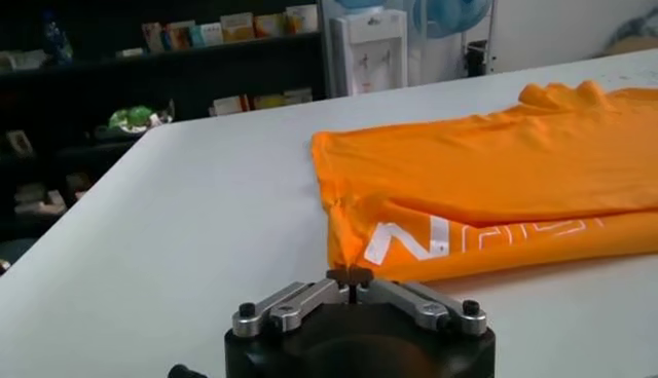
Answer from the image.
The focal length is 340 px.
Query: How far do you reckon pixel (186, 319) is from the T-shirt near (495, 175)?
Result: The actual distance between pixel (186, 319) and the T-shirt near (495, 175) is close to 0.321 metres.
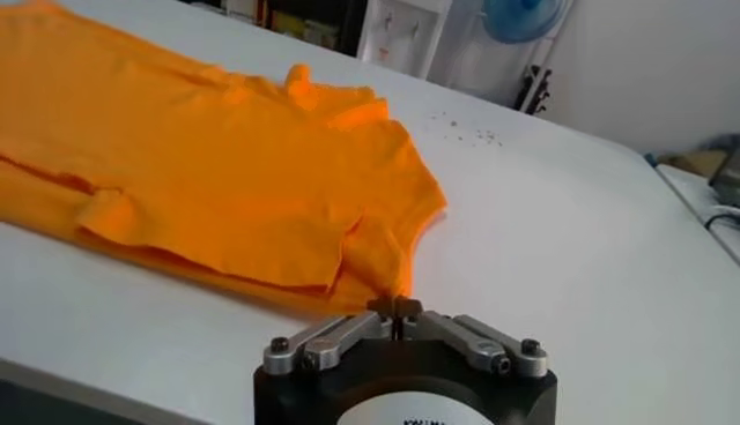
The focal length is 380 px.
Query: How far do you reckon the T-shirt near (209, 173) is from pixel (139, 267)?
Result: The actual distance between the T-shirt near (209, 173) and pixel (139, 267) is close to 0.105 metres.
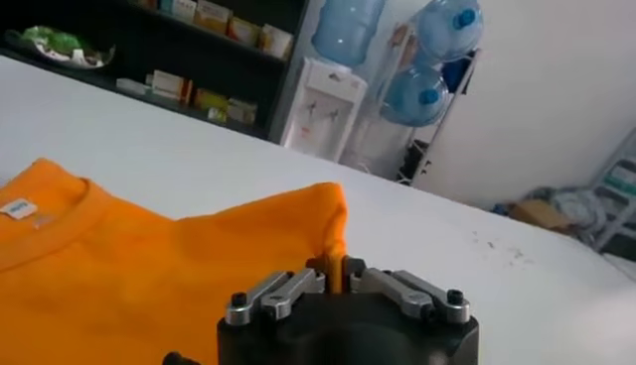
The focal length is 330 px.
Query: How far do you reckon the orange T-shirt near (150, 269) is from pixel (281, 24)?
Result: The actual distance between the orange T-shirt near (150, 269) and pixel (281, 24) is close to 1.643 metres.
